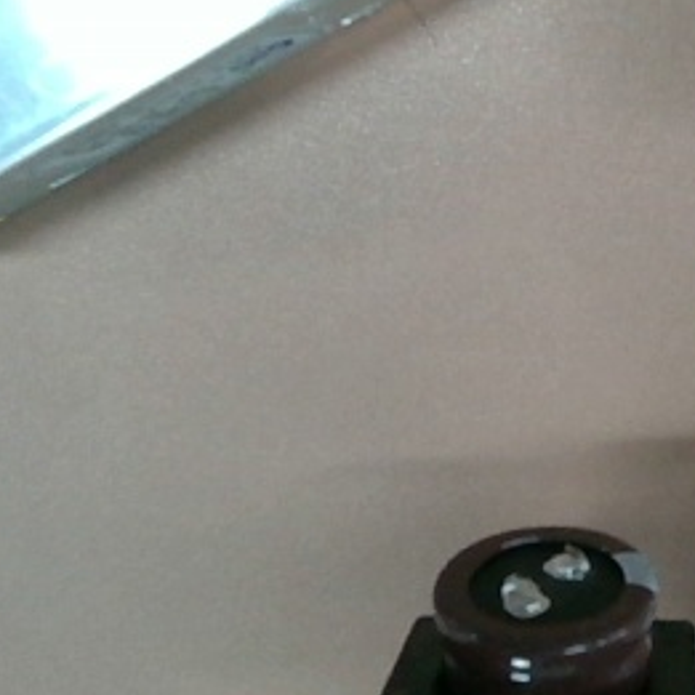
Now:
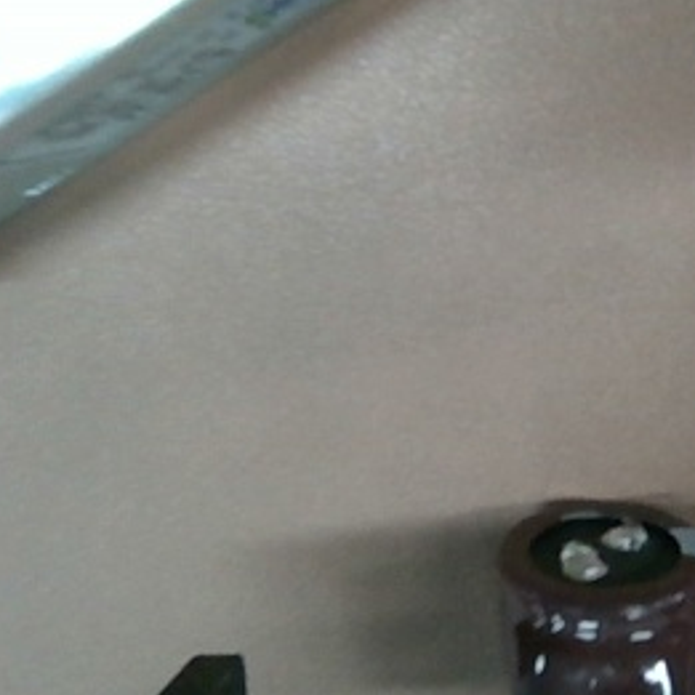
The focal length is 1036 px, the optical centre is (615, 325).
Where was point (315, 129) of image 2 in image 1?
[286, 147]
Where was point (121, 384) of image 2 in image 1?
[121, 343]
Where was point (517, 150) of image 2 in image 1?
[449, 175]
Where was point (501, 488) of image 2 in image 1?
[429, 444]
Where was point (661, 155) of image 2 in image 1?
[564, 186]
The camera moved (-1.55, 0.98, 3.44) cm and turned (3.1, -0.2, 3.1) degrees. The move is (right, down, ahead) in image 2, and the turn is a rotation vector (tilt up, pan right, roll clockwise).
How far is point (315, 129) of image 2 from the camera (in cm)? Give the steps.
Match in image 1: (286, 147)
Lens distortion: small
Without the rotation = (286, 147) rotated by (-3.1, 0.2, -3.1) degrees = (285, 222)
Shift in y = 222 - 129 = 93 px
Pixels from centre = 222 - 325 = -103 px
Depth = (focal length · move down - pixels from centre · move ahead) / shift = (1036 · 0.98 - (-103) · 3.44) / 93 = (1015.28 - (-354.32)) / 93 = 1369.6 / 93 = 14.7 cm
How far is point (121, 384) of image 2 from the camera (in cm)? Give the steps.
Match in image 1: (121, 343)
Lens distortion: small
Without the rotation = (121, 343) rotated by (-3.1, 0.2, -3.1) degrees = (127, 426)
Shift in y = 426 - 384 = 42 px
Pixels from centre = 426 - 325 = 101 px
Depth = (focal length · move down - pixels from centre · move ahead) / shift = (1036 · 0.98 - 101 · 3.44) / 42 = (1015.28 - 347.44) / 42 = 667.84 / 42 = 15.9 cm
